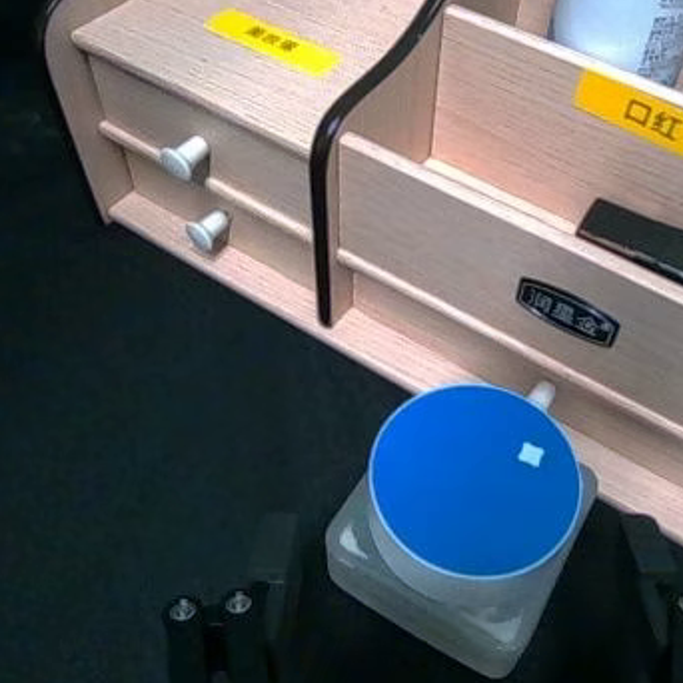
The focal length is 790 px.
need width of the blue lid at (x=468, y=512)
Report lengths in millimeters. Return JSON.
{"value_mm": 52}

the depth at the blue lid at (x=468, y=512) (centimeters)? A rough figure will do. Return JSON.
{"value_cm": 19}

